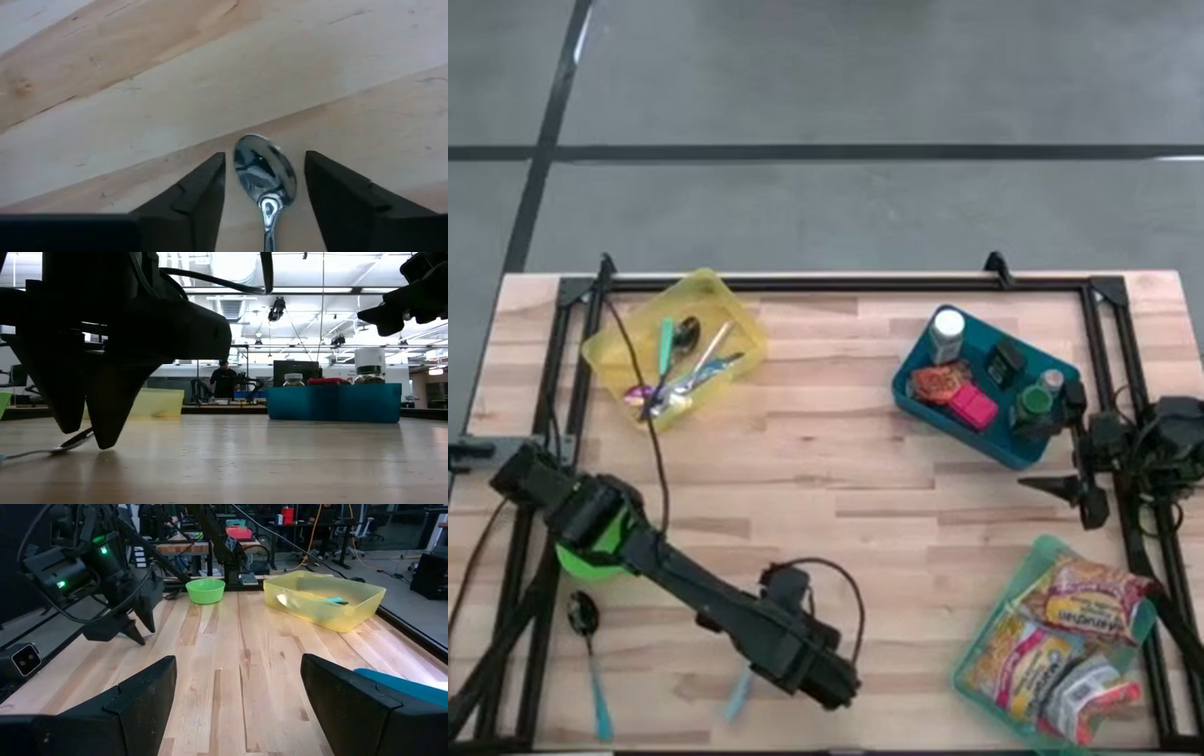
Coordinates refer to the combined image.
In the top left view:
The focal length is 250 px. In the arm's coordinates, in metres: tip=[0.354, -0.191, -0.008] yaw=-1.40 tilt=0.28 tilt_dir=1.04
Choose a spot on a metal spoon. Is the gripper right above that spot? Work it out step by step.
Metal spoon: pixel (263, 178)
Going straight down, the gripper lands at: (265, 160)
Error right in the picture: about -0.001 m
Error up in the picture: about -0.007 m
Picture right, in the arm's axes = (cos(yaw), sin(yaw)) = (cos(-1.40), sin(-1.40)) = (0.170, -0.985)
Picture up, in the arm's axes = (-sin(yaw), cos(yaw)) = (0.985, 0.170)
Move = error right * picture right + error up * picture up = -0.001 * (0.170, -0.985) + (-0.007) * (0.985, 0.170) = (-0.007, 0.000) m
Goal = tip + move = (0.354, -0.191) + (-0.007, 0.000) = (0.347, -0.191) m
Length of the move = sqrt((-0.007)^2 + 0.000^2) = 0.007 m
Lined up (within 0.02 m)? 0.007 < 0.02, so yes
